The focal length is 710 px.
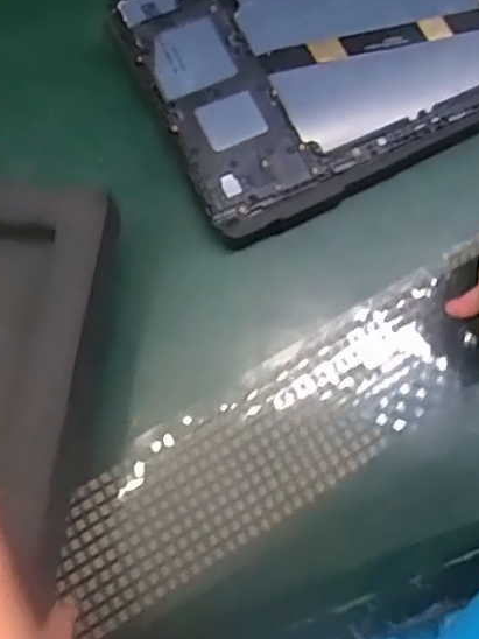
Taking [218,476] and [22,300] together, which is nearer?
[22,300]

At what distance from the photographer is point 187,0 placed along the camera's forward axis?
1.221 feet

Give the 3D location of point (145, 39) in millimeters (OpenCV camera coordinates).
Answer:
(-52, -152, 366)

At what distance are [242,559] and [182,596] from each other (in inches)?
1.18

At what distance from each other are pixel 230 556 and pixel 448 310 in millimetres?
154

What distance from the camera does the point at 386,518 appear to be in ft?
1.115

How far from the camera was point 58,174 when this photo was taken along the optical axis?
15.03 inches

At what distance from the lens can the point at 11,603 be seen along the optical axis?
0.783 feet

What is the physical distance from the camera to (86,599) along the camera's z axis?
13.11 inches

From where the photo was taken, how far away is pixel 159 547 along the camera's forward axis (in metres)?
0.337

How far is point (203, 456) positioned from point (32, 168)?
0.179m

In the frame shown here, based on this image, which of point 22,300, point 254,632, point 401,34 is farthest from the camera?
point 401,34

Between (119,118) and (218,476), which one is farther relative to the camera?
(119,118)

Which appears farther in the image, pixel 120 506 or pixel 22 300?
pixel 120 506

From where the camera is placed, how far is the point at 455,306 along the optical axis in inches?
13.99

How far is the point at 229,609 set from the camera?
33.5 cm

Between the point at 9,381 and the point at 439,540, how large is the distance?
20.2 centimetres

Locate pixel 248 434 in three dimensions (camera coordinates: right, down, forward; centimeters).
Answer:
(0.5, 5.2, 34.6)

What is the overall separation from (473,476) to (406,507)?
0.117 ft

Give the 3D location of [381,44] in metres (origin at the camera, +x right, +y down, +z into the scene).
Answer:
(0.078, -0.150, 0.366)

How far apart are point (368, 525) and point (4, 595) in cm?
16.5

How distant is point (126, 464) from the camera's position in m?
0.344

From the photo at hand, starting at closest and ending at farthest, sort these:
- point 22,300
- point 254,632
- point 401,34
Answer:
1. point 22,300
2. point 254,632
3. point 401,34
